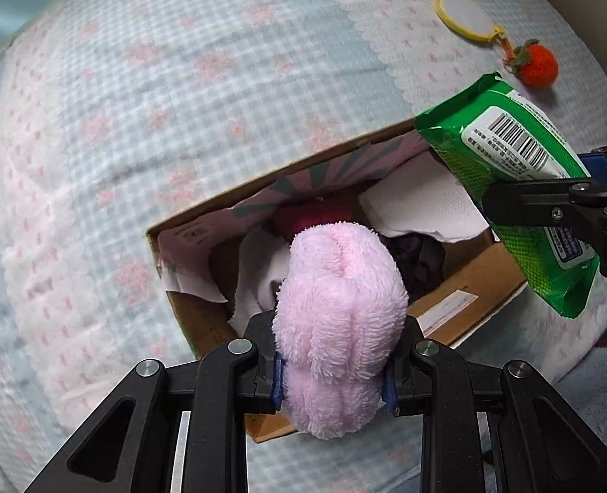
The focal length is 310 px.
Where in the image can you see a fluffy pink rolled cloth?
(340, 321)

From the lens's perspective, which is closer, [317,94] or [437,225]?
[437,225]

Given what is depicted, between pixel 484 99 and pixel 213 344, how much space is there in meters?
0.233

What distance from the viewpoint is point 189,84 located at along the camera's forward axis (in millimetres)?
314

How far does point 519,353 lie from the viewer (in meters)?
0.294

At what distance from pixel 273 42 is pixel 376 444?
19.15 inches

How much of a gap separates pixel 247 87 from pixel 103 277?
0.887 ft

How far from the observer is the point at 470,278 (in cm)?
26.4

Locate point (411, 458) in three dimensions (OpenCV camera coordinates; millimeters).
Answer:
(114, 250, 278)

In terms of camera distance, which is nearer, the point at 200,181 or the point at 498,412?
the point at 498,412

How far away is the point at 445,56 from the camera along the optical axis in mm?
335

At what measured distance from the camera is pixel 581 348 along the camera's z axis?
29.4 centimetres

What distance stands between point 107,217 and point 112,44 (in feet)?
0.857

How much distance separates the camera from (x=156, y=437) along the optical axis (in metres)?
0.058

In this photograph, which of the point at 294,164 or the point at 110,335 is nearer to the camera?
the point at 294,164

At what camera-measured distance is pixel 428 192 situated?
29.8 cm

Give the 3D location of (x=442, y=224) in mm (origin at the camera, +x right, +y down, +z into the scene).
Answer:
(140, -21, 291)

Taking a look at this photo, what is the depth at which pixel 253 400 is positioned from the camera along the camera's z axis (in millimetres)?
73
